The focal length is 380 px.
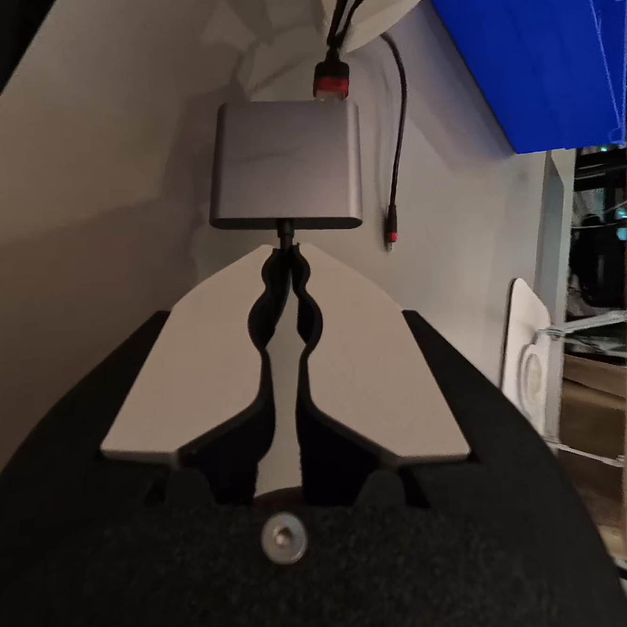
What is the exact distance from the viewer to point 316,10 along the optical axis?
0.693 feet

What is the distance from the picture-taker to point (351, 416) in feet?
0.237

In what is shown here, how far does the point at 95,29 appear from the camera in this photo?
0.416 feet

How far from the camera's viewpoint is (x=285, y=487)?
21.1 centimetres

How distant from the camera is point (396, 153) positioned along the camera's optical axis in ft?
0.892

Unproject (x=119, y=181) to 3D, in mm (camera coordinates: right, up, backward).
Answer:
(-76, 52, -138)

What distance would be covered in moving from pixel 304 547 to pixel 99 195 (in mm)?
136

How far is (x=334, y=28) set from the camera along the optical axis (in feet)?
0.521

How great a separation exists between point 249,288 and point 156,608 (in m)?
0.069

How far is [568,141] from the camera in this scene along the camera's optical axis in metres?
0.433

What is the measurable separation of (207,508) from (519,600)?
4.0cm

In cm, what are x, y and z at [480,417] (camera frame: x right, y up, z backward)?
(3.0, -1.9, -7.4)

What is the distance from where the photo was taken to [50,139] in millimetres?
120

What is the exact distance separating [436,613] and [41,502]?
0.056 metres

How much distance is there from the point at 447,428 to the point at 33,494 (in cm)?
6.8

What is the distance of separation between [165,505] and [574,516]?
0.060m

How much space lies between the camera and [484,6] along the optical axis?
0.302 meters

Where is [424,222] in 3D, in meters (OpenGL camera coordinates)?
(0.091, 0.077, -0.315)
